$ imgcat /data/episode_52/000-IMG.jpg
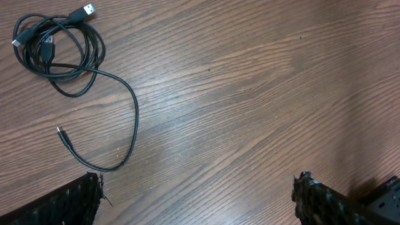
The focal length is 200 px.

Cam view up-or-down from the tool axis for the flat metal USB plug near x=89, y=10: up
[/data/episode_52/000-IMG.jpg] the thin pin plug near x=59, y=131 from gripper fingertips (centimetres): 29.0
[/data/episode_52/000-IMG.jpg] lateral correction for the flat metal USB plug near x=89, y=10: left
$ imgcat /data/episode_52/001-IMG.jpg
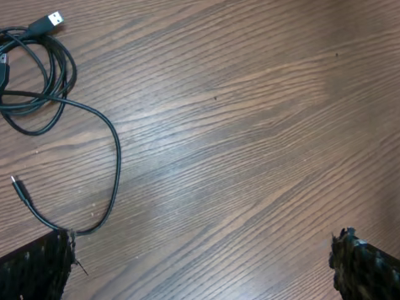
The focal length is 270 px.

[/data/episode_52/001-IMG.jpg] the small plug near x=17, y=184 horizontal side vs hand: left
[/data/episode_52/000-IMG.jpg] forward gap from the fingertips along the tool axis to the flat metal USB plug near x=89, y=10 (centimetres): 27.3
